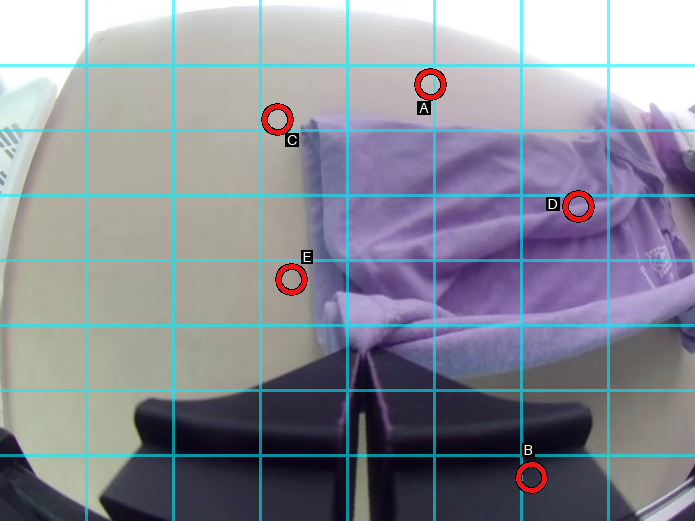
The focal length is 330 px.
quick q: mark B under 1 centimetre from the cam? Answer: no
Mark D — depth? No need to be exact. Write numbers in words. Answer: twenty-seven centimetres
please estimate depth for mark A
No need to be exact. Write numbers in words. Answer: thirty centimetres
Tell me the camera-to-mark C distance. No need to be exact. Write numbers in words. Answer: twenty-five centimetres
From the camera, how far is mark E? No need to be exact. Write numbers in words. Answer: twenty-two centimetres
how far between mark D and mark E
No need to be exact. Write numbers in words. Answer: twenty-eight centimetres
